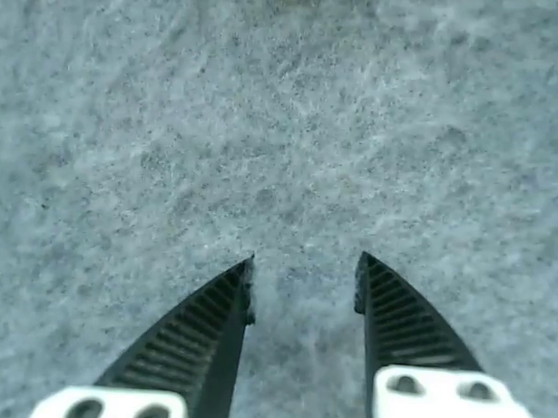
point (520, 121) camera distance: 126 mm
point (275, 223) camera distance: 135 mm
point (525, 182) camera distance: 124 mm
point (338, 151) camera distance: 133 mm
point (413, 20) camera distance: 132 mm
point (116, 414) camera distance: 71 mm
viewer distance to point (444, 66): 130 mm
